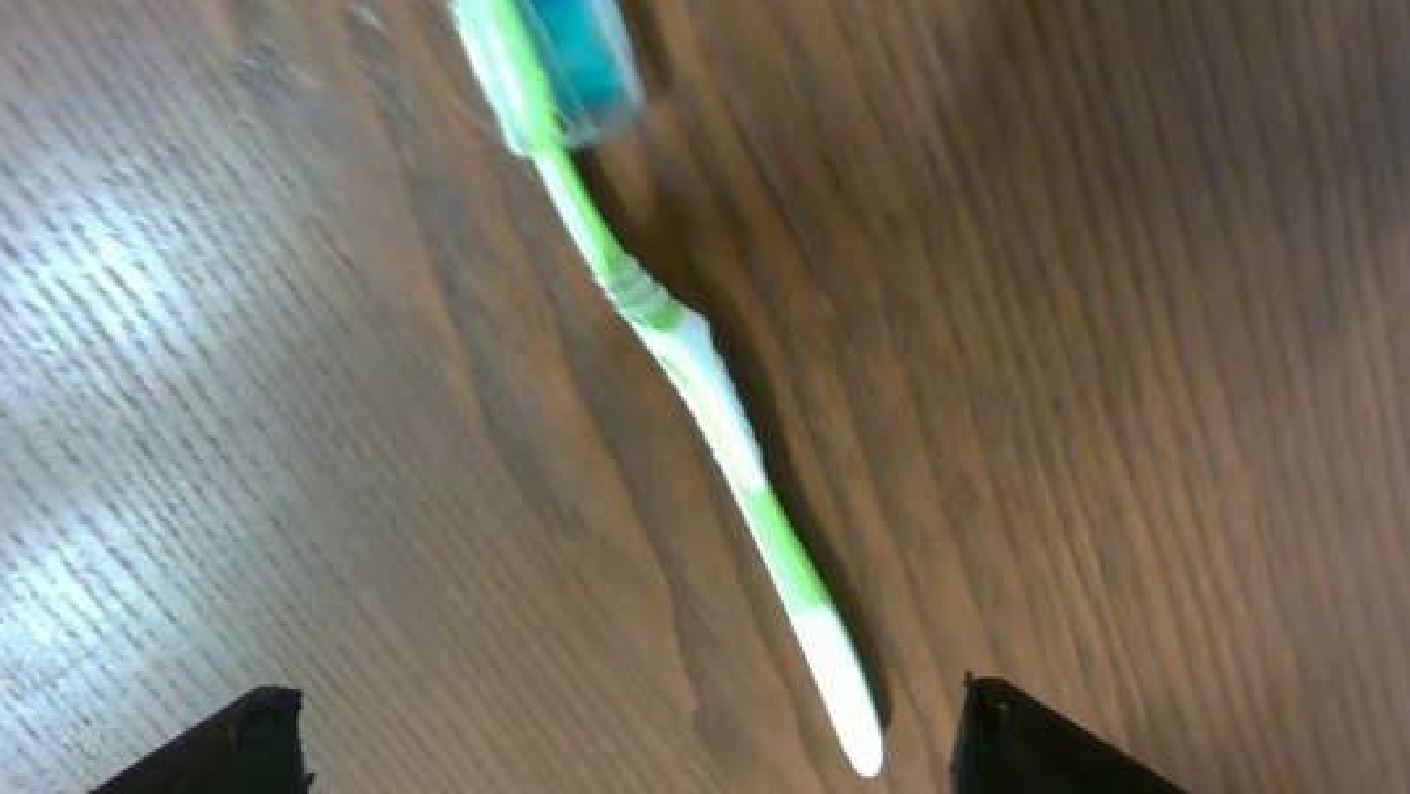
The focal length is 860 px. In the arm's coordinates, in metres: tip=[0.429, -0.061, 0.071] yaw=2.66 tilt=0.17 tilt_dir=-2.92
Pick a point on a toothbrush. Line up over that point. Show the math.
Toothbrush: at (543, 124)
Going straight down, the gripper lands at: (557, 457)
Gap right in the picture ≈ -0.003 m
Gap up in the picture ≈ 0.064 m
Picture right, in the arm's axes = (cos(yaw), sin(yaw)) = (cos(2.66), sin(2.66)) = (-0.886, 0.463)
Picture up, in the arm's axes = (-sin(yaw), cos(yaw)) = (-0.463, -0.886)
Move = gap right × picture right + gap up × picture up = -0.003 × (-0.886, 0.463) + 0.064 × (-0.463, -0.886) = (-0.027, -0.058) m
Target = tip + move = (0.429, -0.061) + (-0.027, -0.058) = (0.402, -0.119) m
Length of the move = √((-0.027)² + (-0.058)²) = 0.064 m
Already lined up (within 0.02 m)? 0.064 ≥ 0.02, so no
